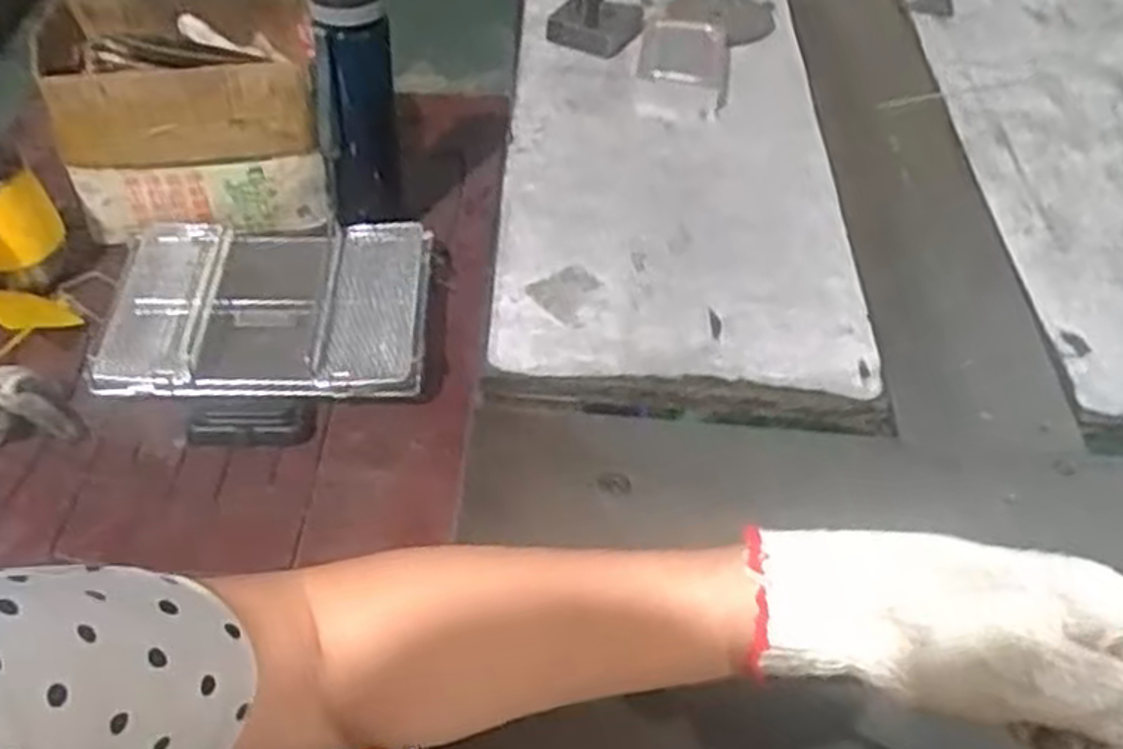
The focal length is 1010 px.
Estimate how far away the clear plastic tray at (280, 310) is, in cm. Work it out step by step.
Edge pixels: (105, 318), (429, 318)
Actual span: about 32.0 cm
Apparent span = 429 - 105 = 324 px
Depth = focal length * actual span / apparent span = 1010 * 32.0 / 324 = 99.8 cm
